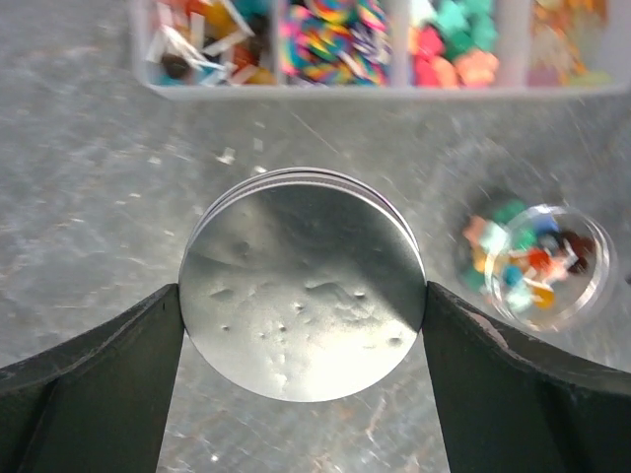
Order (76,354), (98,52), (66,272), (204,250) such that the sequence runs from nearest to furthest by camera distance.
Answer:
(76,354)
(204,250)
(98,52)
(66,272)

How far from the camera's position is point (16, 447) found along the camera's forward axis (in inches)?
2.38

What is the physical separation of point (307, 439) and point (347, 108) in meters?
0.253

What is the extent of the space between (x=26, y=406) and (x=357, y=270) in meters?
0.093

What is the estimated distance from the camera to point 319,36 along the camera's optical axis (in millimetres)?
248

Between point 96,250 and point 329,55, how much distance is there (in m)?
0.195

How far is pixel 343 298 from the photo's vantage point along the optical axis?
138 mm

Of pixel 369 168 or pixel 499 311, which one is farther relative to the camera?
pixel 499 311

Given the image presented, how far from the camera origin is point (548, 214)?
29.3 centimetres

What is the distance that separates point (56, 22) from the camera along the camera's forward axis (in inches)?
9.88

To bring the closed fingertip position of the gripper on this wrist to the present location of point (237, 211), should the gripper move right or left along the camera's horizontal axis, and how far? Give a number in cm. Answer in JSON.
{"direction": "left", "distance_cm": 1.9}

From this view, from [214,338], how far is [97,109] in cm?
19.5

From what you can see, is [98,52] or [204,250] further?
[98,52]

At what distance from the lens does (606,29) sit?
0.275 metres

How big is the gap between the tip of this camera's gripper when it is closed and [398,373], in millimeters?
221

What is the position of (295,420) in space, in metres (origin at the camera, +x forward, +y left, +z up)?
(0.330, 0.016, -0.143)

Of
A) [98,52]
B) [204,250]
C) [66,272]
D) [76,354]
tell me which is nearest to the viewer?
[76,354]

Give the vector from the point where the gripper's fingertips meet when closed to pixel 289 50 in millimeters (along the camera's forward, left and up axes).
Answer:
(98, 11, 127)

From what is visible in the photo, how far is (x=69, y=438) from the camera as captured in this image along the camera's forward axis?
7.4 centimetres

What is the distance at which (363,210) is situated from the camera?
12.9 cm

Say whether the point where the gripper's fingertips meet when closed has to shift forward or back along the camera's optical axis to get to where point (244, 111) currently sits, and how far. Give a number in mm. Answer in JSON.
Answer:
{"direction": "forward", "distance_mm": 130}

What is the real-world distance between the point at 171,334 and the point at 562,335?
0.344m

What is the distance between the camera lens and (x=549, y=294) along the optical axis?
0.308m

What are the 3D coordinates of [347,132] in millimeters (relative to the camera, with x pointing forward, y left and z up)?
(294, -22, 71)

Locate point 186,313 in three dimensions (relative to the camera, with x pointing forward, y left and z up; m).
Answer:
(0.140, 0.043, -0.026)

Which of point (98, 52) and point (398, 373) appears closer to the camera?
point (98, 52)
